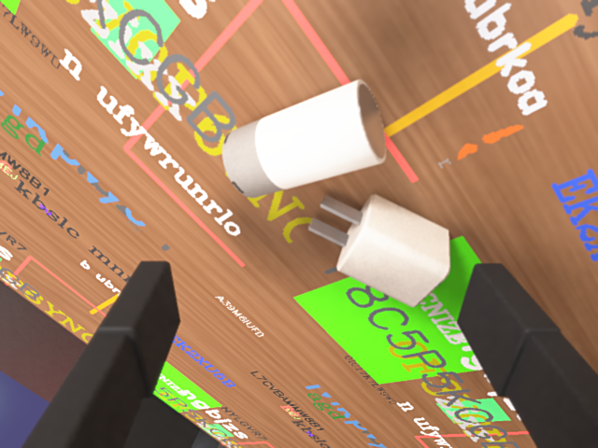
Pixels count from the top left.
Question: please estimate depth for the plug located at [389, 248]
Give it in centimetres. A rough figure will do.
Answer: 12cm

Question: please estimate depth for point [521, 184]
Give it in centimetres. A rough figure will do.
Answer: 12cm

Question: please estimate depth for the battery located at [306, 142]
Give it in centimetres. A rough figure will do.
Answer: 11cm

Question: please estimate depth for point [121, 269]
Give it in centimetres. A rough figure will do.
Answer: 23cm

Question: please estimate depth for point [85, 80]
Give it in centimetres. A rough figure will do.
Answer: 15cm

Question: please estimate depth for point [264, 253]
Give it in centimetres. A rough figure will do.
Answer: 18cm

